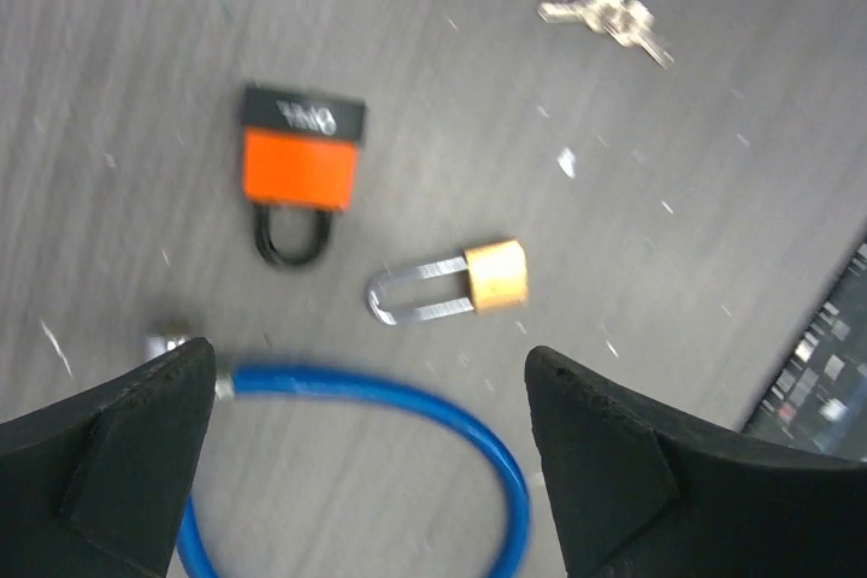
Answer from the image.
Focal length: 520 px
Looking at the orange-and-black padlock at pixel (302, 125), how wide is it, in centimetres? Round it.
To grasp the orange-and-black padlock at pixel (302, 125), the gripper must open about 4 cm.
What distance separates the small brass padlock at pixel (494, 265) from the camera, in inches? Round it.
Seen from the camera, the small brass padlock at pixel (494, 265) lies at a depth of 9 in.
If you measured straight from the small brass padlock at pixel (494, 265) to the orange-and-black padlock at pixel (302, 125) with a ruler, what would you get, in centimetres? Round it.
The 3D distance between the small brass padlock at pixel (494, 265) and the orange-and-black padlock at pixel (302, 125) comes to 10 cm.
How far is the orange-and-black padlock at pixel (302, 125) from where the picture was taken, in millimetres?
From where the picture was taken, the orange-and-black padlock at pixel (302, 125) is about 193 mm away.
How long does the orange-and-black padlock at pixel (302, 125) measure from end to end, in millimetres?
Tip to tip, the orange-and-black padlock at pixel (302, 125) measures about 72 mm.
